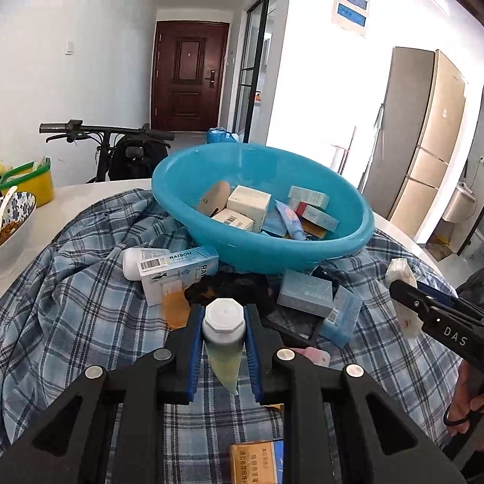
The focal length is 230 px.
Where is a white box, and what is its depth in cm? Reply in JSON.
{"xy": [251, 202], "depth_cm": 33.6}
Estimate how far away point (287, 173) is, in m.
0.448
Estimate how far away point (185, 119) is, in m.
3.556
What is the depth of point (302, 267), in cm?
27.5
